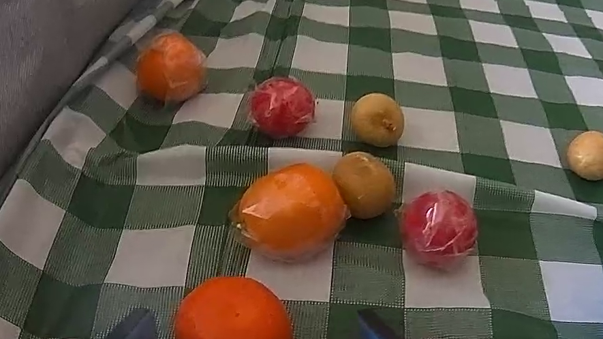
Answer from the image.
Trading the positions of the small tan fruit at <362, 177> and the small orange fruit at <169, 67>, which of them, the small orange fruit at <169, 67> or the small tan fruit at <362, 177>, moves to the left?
the small tan fruit
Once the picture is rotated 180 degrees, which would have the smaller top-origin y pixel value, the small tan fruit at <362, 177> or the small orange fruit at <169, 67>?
the small tan fruit
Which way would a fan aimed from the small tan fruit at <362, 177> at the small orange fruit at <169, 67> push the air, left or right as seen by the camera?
left
